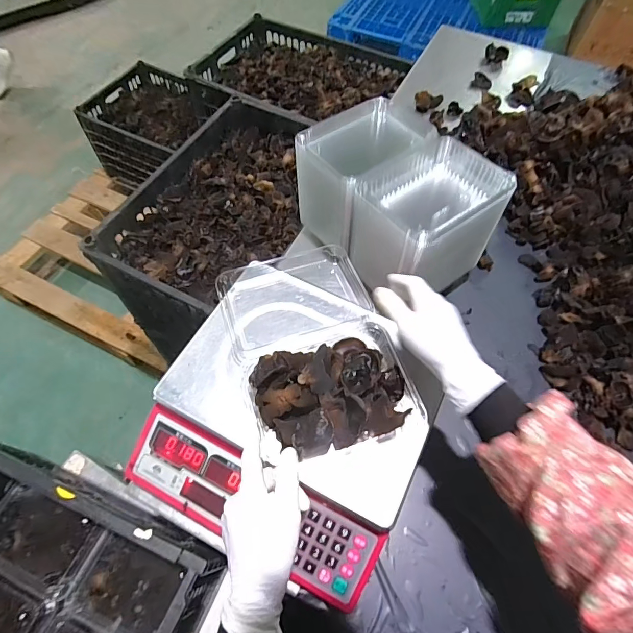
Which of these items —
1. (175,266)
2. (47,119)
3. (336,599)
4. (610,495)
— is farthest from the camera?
(47,119)

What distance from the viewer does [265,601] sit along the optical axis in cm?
30.3

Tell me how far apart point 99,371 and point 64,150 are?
4.034 ft

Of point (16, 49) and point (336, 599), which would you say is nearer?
point (336, 599)

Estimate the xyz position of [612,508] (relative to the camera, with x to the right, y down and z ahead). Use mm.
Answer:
(216, 140, 290)

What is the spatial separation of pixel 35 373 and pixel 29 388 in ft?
0.17

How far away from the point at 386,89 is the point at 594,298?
780 millimetres

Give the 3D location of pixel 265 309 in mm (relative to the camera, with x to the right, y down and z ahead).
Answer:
(-64, -9, 498)

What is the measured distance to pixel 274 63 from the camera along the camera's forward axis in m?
1.09

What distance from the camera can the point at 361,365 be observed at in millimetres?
408

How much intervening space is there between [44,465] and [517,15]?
288.4cm

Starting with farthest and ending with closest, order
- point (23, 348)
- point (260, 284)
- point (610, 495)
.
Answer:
point (23, 348)
point (260, 284)
point (610, 495)

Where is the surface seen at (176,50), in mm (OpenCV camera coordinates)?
(-775, -1472, 2201)

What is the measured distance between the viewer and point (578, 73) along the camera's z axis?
3.077ft

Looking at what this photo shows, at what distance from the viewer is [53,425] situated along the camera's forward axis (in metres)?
1.29

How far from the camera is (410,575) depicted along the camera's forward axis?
17.97 inches

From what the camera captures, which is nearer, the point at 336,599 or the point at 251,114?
the point at 336,599

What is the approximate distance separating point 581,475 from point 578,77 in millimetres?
1016

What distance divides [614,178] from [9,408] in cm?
167.0

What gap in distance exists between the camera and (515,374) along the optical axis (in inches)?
22.66

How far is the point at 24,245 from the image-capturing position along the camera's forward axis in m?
1.40

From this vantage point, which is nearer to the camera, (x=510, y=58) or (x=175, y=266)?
(x=175, y=266)

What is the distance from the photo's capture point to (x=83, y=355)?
1387mm
